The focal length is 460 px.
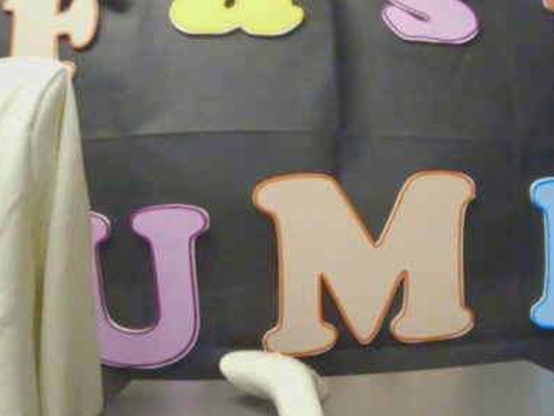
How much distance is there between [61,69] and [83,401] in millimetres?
358

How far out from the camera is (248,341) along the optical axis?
0.673 m

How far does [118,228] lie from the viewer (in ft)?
2.259

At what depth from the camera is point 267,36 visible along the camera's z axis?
0.721 m

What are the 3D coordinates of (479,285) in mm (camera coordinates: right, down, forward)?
(324, 130, 674)

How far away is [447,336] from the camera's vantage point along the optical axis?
669 millimetres

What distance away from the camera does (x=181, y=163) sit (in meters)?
0.694

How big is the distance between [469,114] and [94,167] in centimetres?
61.2

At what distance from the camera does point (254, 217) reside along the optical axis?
26.96 inches

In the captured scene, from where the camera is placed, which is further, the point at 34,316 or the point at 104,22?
the point at 104,22

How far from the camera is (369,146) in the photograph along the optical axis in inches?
27.45

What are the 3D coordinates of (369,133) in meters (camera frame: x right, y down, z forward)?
(0.142, -0.137, 0.700)

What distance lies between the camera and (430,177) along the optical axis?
69.0 centimetres

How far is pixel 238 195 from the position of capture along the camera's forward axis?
0.687m

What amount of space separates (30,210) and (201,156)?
1.245 feet

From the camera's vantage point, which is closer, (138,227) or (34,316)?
(34,316)

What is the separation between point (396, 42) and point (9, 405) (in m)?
0.782

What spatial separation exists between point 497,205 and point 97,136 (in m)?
0.655

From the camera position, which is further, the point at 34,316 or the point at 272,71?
the point at 272,71

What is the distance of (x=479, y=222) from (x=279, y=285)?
337 millimetres

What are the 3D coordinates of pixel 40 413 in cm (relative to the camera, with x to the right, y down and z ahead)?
(-19.8, 18.5, 30.5)
